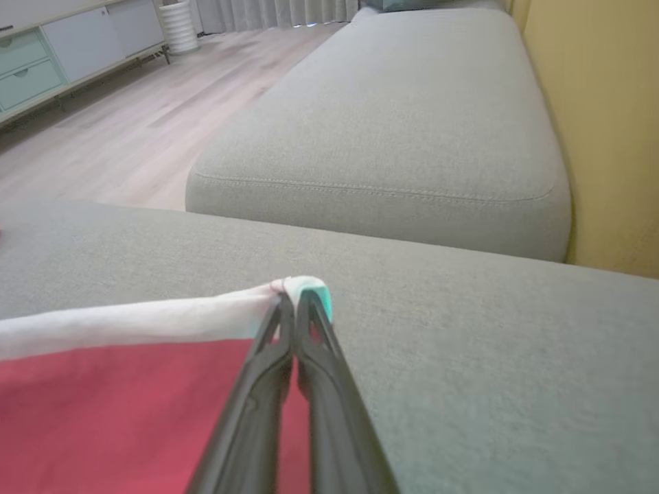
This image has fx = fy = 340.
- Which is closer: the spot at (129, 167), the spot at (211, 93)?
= spot at (129, 167)
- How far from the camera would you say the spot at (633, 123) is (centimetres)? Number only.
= 37
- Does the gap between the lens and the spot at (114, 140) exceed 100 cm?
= yes
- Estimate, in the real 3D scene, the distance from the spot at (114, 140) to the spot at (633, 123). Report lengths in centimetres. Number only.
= 189
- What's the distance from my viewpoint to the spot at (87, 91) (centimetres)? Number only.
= 243
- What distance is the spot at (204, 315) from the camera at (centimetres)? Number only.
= 20
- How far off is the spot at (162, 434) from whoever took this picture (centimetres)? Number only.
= 16
